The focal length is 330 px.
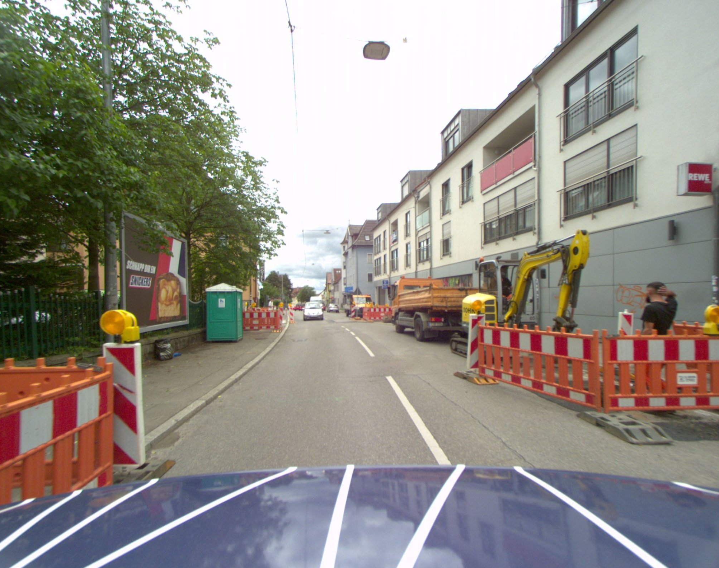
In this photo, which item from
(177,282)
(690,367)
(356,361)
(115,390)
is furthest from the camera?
(177,282)

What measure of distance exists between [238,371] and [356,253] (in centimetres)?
4564

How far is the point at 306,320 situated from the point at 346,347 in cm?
1733

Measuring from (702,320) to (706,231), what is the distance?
6.87 feet

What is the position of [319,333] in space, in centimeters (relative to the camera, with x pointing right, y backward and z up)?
(-204, -1619, -252)

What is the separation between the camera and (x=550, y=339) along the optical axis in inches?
236

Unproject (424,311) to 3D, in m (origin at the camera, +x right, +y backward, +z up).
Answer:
(2.53, -12.78, -1.10)

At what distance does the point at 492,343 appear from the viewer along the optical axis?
5.60 m

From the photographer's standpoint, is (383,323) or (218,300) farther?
(383,323)

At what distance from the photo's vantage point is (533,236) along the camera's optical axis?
45.7ft

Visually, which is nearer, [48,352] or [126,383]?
[126,383]

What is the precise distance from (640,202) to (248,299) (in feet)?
75.2

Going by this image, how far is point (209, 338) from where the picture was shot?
38.2 ft

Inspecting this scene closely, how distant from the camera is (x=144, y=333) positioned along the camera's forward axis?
784 cm

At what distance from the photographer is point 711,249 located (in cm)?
786

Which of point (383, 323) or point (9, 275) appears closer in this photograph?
point (9, 275)

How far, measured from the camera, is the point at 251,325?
61.0 feet

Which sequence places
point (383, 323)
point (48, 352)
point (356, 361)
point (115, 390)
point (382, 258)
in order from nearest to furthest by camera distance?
1. point (115, 390)
2. point (48, 352)
3. point (356, 361)
4. point (383, 323)
5. point (382, 258)

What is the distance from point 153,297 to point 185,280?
7.05ft

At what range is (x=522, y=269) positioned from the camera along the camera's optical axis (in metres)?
7.16

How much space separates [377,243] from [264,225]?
98.8 feet

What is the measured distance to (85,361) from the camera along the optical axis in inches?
226

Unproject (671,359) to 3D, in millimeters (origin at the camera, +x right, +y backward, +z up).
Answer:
(3782, -4020, -922)
